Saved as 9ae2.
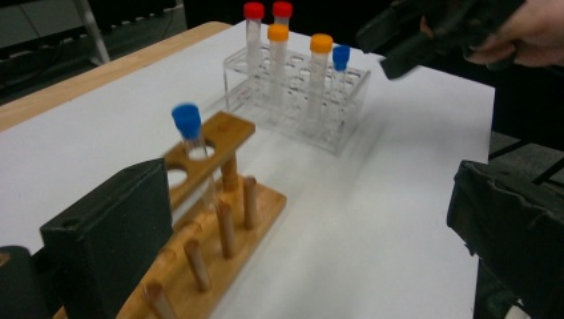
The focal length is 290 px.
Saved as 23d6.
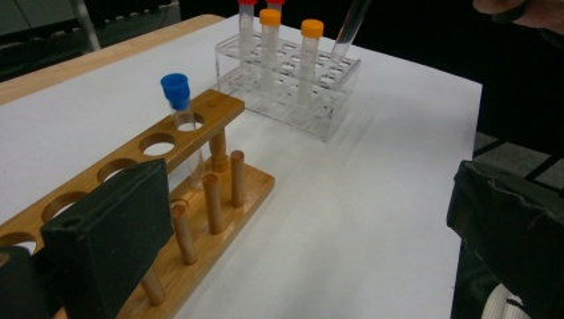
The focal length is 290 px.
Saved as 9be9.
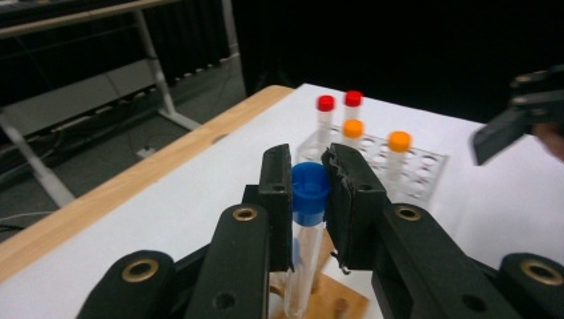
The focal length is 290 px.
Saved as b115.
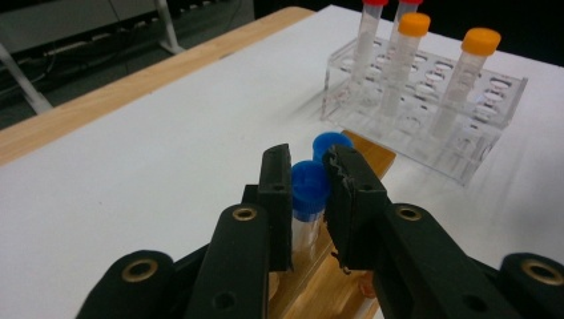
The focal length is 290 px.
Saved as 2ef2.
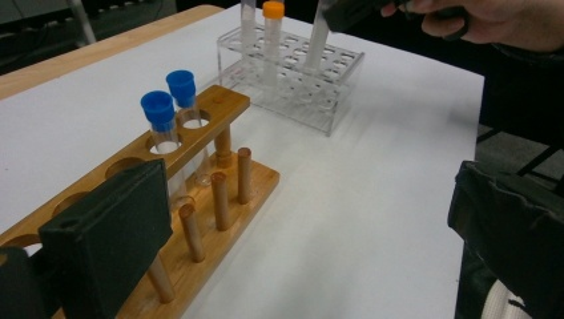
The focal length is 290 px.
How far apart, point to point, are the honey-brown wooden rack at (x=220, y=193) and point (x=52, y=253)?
136 mm

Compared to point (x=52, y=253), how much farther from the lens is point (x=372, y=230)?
196 mm

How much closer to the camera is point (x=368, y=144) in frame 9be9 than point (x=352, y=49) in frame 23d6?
190 mm

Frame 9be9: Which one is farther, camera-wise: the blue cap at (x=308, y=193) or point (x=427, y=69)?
point (x=427, y=69)

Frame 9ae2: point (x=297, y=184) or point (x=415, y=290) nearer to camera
point (x=415, y=290)

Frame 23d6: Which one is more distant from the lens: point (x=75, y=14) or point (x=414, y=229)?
point (x=75, y=14)

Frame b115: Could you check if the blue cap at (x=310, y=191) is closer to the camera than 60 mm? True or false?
false

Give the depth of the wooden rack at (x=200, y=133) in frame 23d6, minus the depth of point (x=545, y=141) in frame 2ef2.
-994 mm

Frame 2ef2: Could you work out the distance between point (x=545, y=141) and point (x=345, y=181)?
1376 mm

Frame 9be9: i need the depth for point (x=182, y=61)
2306 mm

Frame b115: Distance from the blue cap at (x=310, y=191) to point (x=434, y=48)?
451 mm

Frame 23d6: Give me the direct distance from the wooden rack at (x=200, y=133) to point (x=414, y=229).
200 mm

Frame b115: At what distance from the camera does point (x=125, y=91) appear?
398 mm

